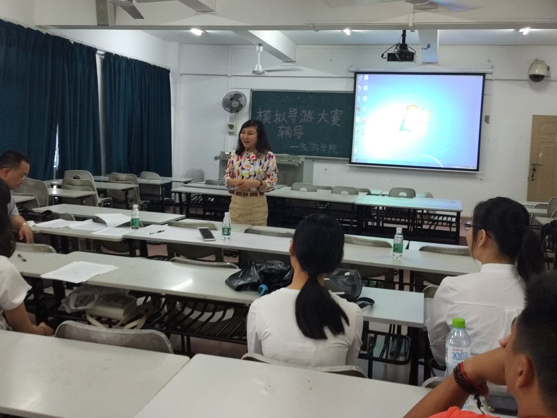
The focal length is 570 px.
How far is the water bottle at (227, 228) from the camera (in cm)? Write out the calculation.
Opposite edges: (227, 212), (226, 240)
Physical size ~ 19.9 cm
Apparent size = sqrt((227 - 226)**2 + (240 - 212)**2) = 28 px
Depth = focal length * physical size / apparent size = 570 * 19.9 / 28 = 405.1 cm
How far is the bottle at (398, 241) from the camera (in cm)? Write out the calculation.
Opposite edges: (398, 227), (397, 258)
Physical size ~ 18.9 cm
Apparent size = sqrt((398 - 397)**2 + (258 - 227)**2) = 31 px
Depth = focal length * physical size / apparent size = 570 * 18.9 / 31 = 347.5 cm
